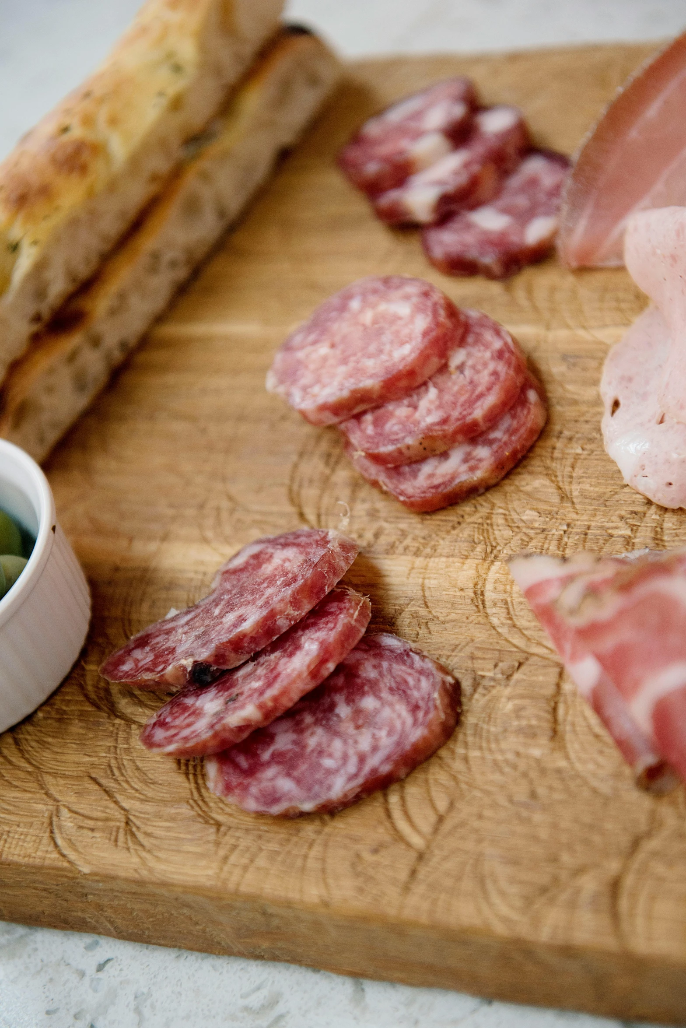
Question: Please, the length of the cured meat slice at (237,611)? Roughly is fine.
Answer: 7 cm

